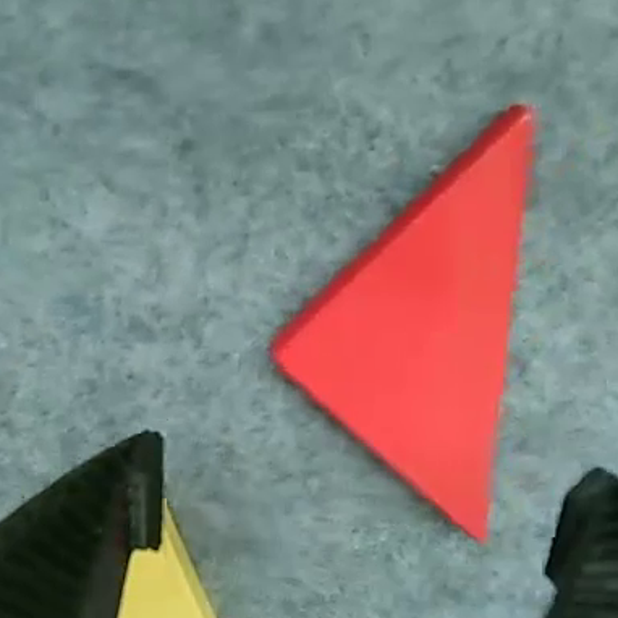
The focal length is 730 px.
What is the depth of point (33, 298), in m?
0.158
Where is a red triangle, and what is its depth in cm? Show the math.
Position in the image: (398, 348)
Endpoints: (312, 299), (508, 323)
Apparent size = √((508 − 312)² + (323 − 299)²) = 197 px
Physical size ≈ 4.1 cm
Distance = focal length × physical size ÷ apparent size = 730 × 4.1 ÷ 197 = 15.2 cm
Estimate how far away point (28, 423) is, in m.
0.169
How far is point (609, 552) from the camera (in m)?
0.092
